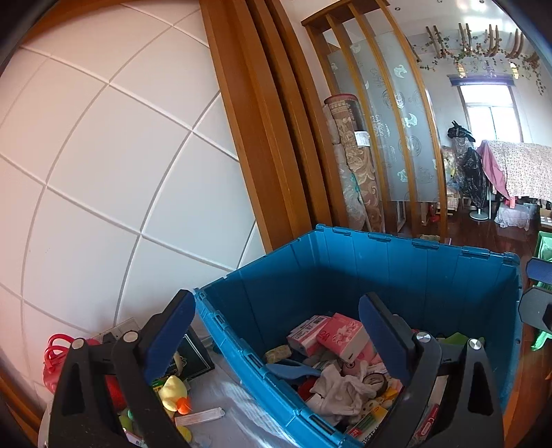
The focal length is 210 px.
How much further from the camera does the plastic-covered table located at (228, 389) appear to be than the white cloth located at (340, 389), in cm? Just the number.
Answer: 15.4
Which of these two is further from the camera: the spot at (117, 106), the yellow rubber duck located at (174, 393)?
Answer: spot at (117, 106)
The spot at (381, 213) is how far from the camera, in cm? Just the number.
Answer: 116.5
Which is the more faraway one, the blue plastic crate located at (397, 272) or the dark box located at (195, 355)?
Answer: dark box
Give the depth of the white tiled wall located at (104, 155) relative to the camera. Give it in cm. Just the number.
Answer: 49.2
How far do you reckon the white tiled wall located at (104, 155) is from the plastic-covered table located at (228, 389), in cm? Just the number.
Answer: 80.9
